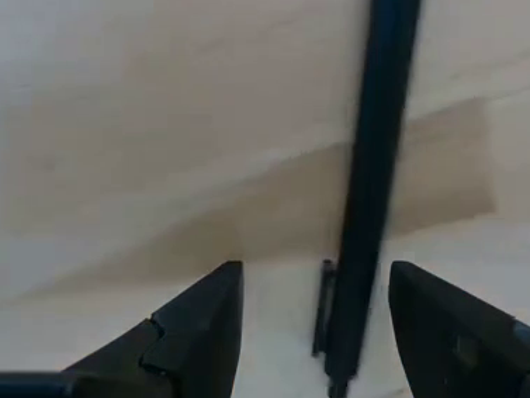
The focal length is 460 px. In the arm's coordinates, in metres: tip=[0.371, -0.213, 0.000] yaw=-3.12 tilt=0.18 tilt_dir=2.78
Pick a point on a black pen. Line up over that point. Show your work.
Black pen: pixel (371, 159)
Spot straight below the gripper: (315, 262)
Gap right in the image ≈ 0.011 m
Gap up in the image ≈ 0.030 m
Image right, in the arm's axes = (cos(yaw), sin(yaw)) = (cos(-3.12), sin(-3.12)) = (-1.000, -0.022)
Image up, in the arm's axes = (-sin(yaw), cos(yaw)) = (0.022, -1.000)
Move = gap right · image right + gap up · image up = 0.011 · (-1.000, -0.022) + 0.030 · (0.022, -1.000) = (-0.010, -0.030) m
New position = tip + move = (0.371, -0.213) + (-0.010, -0.030) = (0.361, -0.243) m
Distance to move = √((-0.010)² + (-0.030)²) = 0.032 m
Lined up before the move (within 0.02 m)? 0.032 ≥ 0.02, so no
